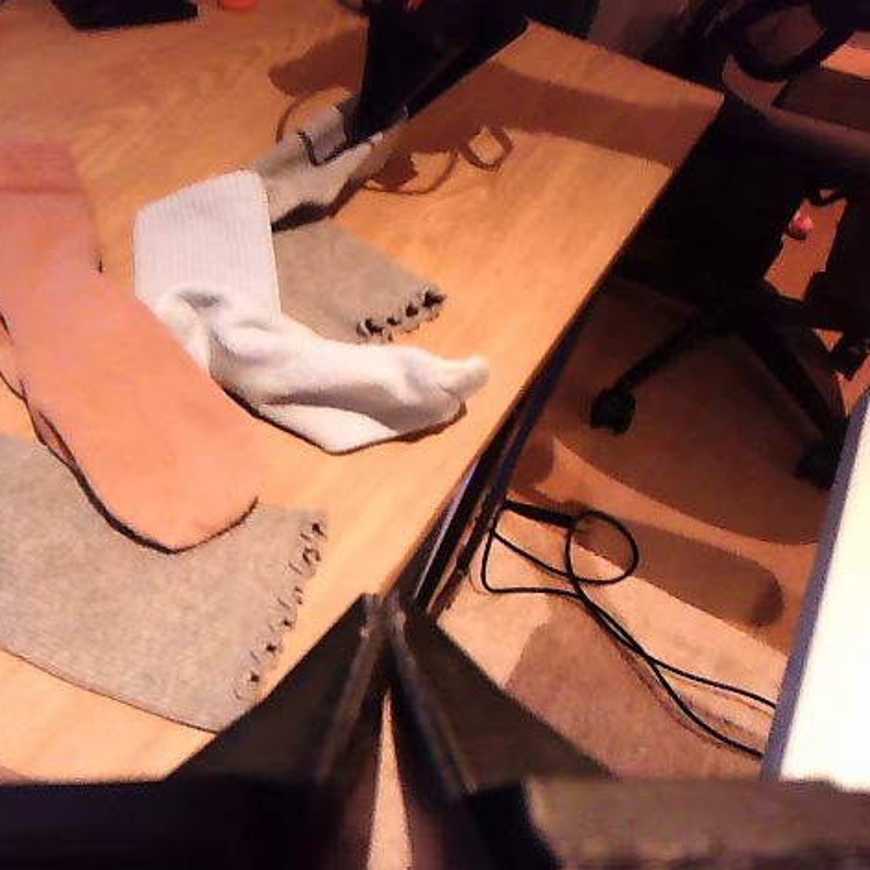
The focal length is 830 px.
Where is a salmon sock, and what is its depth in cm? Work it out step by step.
Position in the image: (159, 444)
Edge pixels: (14, 387), (138, 302)
Size in pixels = sqrt((138 - 14)^2 + (387 - 302)^2) = 150 px
Real size ≈ 5.7 cm
Depth = focal length * real size / size in pixels = 830 * 5.7 / 150 = 31.5 cm
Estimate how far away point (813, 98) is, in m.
1.164
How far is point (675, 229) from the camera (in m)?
1.623
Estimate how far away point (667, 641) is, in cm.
119.7
